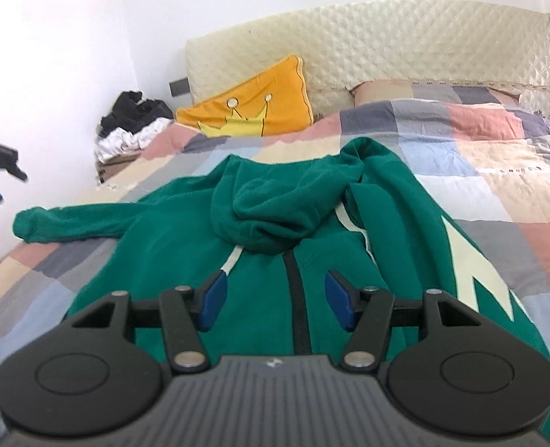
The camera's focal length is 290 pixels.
real distance point (48,142) to the hoodie near (178,245)	1.172 meters
real distance point (292,64) to point (505,310)	1.083 meters
point (401,420) distance from viewpoint	0.039 meters
spatial distance point (401,420) to point (317,76)	1.199 meters
estimated depth of point (48,142)	1.008 meters
the hoodie near (178,245) or point (364,395) in front	point (364,395)
